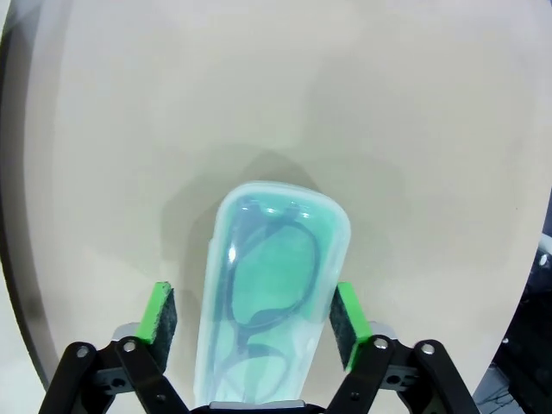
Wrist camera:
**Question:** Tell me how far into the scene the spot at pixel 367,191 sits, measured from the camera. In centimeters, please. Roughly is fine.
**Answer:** 16

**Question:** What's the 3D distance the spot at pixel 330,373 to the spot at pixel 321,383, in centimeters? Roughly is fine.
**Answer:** 1

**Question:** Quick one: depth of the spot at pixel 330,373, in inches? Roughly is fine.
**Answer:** 7

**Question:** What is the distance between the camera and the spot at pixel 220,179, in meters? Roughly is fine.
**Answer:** 0.15

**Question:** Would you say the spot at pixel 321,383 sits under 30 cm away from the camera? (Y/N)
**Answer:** Y

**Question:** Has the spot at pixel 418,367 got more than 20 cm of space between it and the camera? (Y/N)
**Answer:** N

